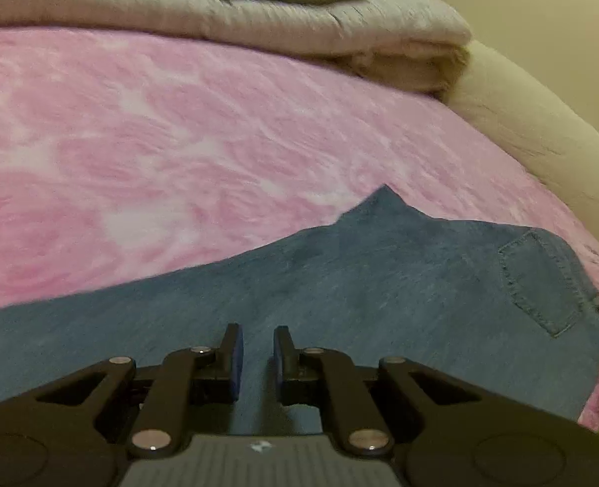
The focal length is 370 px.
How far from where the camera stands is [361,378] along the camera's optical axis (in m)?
0.092

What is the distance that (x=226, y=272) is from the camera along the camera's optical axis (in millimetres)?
190

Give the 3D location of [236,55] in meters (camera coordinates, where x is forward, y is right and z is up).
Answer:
(0.603, -0.107, 0.338)

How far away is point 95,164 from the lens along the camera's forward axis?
24.5 cm

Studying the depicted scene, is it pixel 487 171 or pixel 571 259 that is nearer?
pixel 571 259

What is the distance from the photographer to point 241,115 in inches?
16.26

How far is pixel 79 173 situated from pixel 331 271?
188 millimetres

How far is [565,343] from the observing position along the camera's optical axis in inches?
10.96

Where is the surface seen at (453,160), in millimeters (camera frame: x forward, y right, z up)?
(652, 294, 155)

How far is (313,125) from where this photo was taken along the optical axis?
47.7cm

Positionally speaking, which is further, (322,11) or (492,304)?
(322,11)

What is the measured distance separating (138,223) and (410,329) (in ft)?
0.594

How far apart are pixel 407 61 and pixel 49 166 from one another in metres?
1.019

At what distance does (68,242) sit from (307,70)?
0.641 metres

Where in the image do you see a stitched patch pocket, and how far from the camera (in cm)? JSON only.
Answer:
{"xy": [542, 283], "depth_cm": 32.5}

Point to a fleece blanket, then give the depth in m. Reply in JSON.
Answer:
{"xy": [128, 150], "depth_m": 0.275}

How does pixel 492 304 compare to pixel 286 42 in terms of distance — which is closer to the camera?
pixel 492 304

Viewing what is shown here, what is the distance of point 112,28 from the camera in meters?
0.496

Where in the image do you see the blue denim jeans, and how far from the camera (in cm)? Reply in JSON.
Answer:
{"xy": [367, 285], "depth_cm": 23.0}

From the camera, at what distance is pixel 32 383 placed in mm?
104
